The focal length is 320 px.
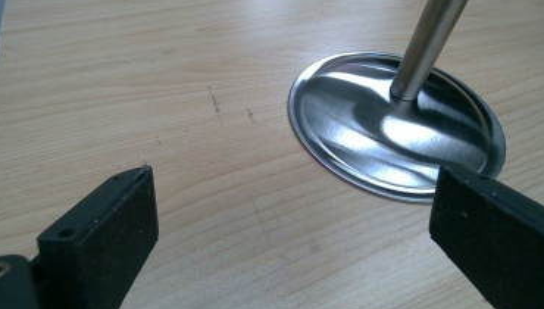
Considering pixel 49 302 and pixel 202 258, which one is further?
pixel 202 258

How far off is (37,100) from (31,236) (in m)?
0.109

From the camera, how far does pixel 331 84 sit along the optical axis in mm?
239

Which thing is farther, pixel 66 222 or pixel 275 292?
pixel 275 292

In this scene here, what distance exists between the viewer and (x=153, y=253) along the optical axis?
0.155 metres

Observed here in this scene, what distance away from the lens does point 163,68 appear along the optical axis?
0.248 m

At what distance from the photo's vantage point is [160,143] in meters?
0.200

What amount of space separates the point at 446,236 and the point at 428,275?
0.271ft

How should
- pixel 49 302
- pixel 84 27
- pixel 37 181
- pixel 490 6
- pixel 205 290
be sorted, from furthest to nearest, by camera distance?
pixel 490 6
pixel 84 27
pixel 37 181
pixel 205 290
pixel 49 302

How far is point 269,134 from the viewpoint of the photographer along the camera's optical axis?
0.211 m

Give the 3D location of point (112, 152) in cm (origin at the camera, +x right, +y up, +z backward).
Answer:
(-9.9, 0.1, -19.3)

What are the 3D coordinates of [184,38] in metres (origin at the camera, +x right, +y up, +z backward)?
(-0.076, 0.100, -0.276)

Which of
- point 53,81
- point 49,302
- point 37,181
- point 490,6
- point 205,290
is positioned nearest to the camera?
point 49,302

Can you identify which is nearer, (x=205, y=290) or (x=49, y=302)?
(x=49, y=302)

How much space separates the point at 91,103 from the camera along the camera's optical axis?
21.9cm

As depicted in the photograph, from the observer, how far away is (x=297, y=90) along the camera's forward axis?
235 mm

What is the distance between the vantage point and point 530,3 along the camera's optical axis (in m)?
0.359

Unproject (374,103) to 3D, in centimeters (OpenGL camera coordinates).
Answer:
(7.1, 3.5, -22.6)

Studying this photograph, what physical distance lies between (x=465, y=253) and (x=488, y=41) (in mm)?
297

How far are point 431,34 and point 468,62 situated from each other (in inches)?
5.06

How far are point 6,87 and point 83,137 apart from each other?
0.084 meters

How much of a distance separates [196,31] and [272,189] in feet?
0.579

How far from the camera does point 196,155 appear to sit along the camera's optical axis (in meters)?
0.197
